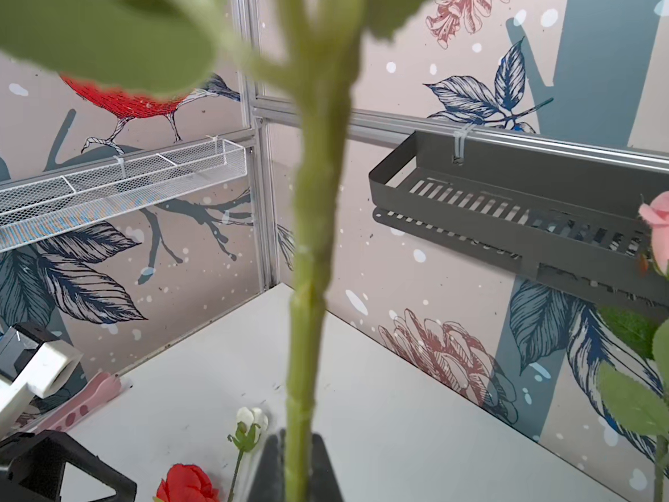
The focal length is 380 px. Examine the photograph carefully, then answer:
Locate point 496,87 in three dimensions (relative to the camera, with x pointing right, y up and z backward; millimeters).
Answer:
(207, 201, -516)

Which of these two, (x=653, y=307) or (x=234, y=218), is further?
(x=234, y=218)

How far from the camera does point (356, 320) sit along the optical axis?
0.848 m

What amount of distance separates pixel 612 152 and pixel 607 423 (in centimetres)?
35.9

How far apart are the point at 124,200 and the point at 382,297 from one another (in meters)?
0.505

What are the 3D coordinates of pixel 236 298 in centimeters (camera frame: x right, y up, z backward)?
(-25.4, -11.2, -96.5)

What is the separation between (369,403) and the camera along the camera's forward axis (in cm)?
67.8

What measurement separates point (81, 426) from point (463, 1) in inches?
32.86

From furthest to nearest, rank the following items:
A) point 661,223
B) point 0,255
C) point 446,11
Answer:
point 0,255, point 446,11, point 661,223

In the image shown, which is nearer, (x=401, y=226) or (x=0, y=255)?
(x=401, y=226)

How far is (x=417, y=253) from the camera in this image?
692mm

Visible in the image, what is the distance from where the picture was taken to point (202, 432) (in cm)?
61.9

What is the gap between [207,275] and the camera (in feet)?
2.870

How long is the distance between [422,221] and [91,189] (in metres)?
0.517

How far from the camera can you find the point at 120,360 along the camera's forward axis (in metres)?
0.774

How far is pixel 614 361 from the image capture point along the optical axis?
544mm

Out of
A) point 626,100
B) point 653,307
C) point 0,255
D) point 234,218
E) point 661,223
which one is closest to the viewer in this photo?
point 661,223

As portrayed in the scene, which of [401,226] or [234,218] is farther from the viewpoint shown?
[234,218]

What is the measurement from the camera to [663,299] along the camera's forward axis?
335 millimetres

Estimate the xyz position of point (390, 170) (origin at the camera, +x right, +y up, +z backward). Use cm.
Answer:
(7.1, 10.1, -51.8)

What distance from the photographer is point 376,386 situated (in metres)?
0.710

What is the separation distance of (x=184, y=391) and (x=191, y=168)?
389 mm

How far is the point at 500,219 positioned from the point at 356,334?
48.7cm
